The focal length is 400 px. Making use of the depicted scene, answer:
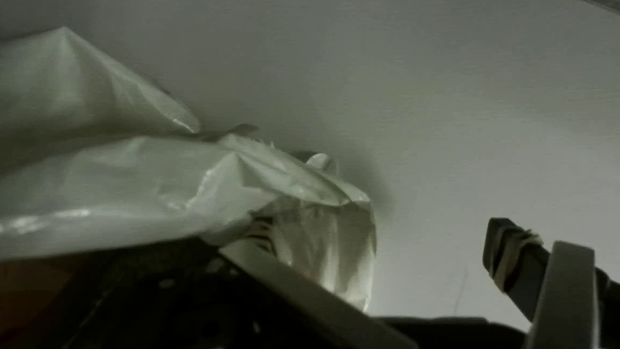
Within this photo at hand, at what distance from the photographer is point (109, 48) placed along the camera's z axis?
0.250 metres

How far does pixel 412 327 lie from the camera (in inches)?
3.60

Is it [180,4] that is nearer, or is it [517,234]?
[517,234]

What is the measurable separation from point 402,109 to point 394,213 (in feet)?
0.185

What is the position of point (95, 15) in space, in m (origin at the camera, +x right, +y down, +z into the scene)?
(-0.140, -0.103, 0.256)

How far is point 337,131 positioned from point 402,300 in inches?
3.60

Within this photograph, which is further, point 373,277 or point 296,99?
point 296,99

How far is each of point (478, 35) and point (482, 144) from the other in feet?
0.205

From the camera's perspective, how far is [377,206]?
0.199m

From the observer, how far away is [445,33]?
0.218 meters

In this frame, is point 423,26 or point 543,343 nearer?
point 543,343

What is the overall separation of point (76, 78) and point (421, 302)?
23.4 cm

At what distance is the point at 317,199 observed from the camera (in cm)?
19.1

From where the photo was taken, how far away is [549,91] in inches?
7.99

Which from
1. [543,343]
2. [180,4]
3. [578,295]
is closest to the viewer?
[543,343]

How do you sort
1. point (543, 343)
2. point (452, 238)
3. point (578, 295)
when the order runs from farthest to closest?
point (452, 238) > point (578, 295) > point (543, 343)

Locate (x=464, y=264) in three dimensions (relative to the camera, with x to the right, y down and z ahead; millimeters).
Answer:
(73, 42, 186)

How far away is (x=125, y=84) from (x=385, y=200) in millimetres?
166

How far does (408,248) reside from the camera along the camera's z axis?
0.629 ft

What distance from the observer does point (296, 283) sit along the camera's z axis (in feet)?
0.325

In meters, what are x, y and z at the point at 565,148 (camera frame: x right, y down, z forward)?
(0.125, -0.013, 0.195)

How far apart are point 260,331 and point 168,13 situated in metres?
0.218

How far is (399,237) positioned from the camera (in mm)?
194
